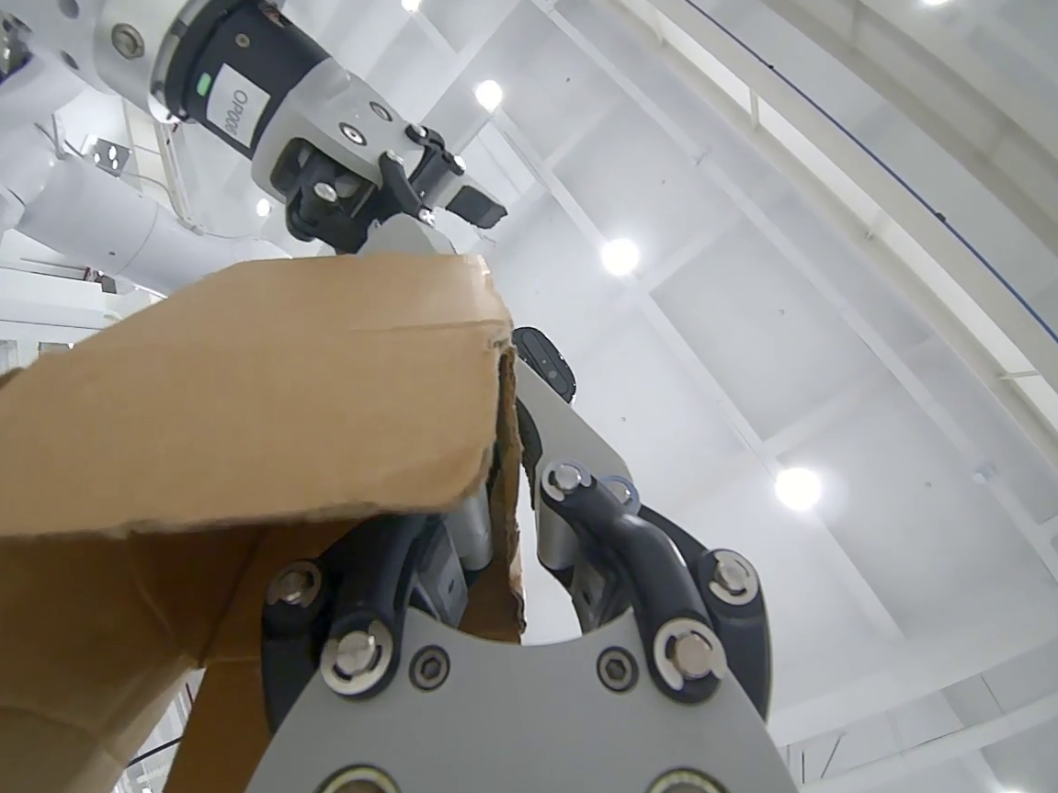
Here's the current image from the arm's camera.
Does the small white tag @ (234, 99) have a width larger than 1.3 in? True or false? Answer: false
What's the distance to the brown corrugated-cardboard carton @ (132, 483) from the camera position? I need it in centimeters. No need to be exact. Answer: 5 cm
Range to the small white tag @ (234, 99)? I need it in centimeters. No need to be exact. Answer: 16 cm
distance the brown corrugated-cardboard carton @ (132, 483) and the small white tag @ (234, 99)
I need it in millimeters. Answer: 162 mm
